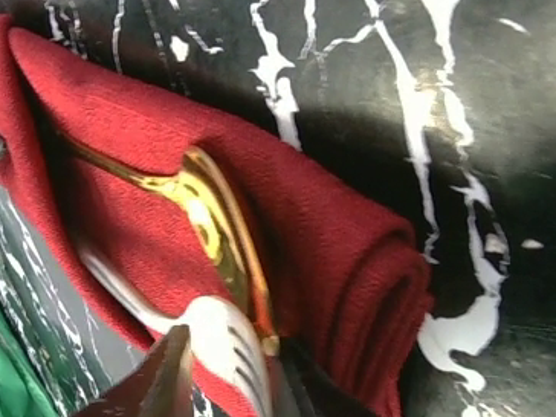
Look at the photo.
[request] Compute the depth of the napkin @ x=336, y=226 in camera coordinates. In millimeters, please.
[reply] About 122 mm from the camera.
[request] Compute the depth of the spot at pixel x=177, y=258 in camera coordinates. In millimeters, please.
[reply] About 174 mm from the camera.
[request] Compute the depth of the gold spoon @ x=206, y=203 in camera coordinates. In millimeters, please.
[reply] About 138 mm from the camera.
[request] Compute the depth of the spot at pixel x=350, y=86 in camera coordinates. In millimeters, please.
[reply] About 125 mm from the camera.
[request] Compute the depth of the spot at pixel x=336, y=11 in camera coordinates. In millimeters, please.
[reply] About 121 mm from the camera.
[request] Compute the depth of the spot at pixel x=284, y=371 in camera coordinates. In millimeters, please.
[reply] About 116 mm from the camera.
